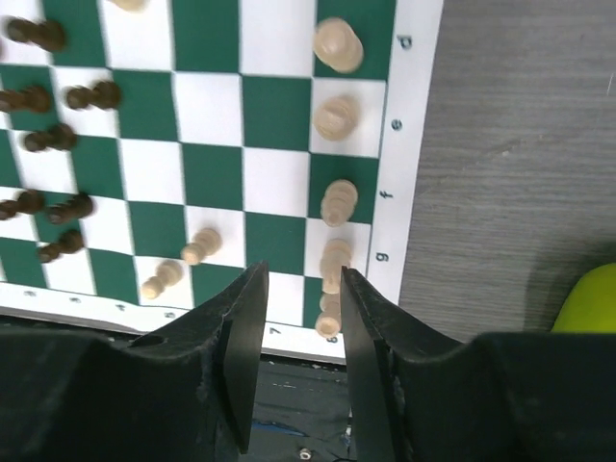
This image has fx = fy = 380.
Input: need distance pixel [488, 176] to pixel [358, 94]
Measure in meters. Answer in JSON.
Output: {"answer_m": 0.078}
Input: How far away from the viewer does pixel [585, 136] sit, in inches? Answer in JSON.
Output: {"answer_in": 6.9}
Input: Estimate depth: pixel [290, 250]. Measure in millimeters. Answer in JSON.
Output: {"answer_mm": 223}
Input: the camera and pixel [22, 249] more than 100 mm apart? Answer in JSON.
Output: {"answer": true}
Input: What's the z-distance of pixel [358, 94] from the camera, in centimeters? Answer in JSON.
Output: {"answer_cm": 18.6}
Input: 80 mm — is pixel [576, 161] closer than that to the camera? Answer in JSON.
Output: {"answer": false}
